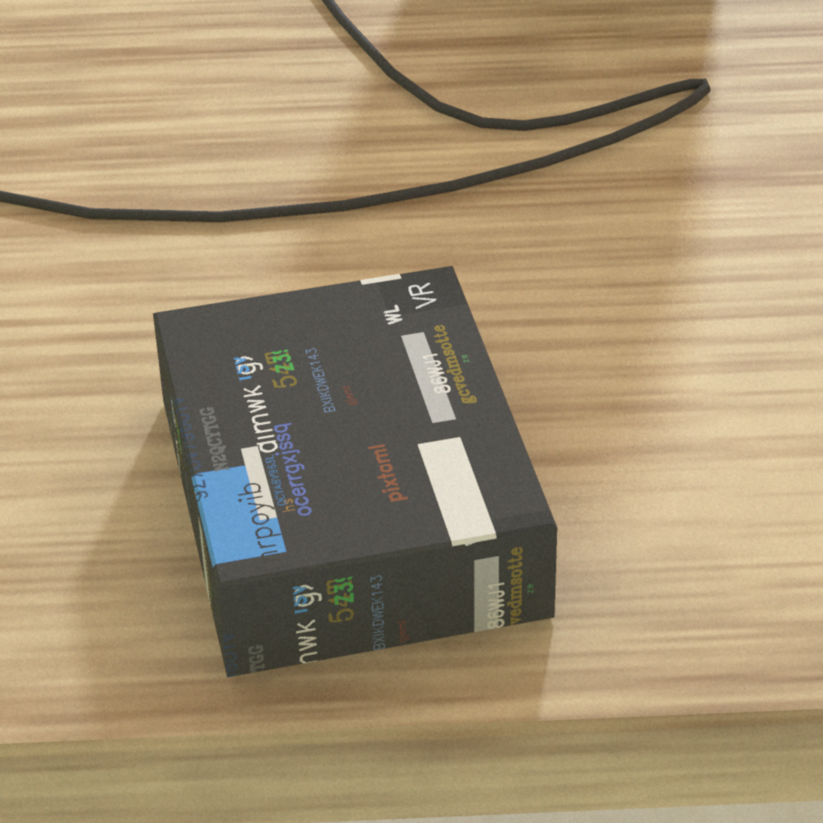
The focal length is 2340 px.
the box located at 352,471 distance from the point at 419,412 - 24 millimeters
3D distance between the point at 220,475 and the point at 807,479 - 140 millimeters
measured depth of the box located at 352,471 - 511 millimeters
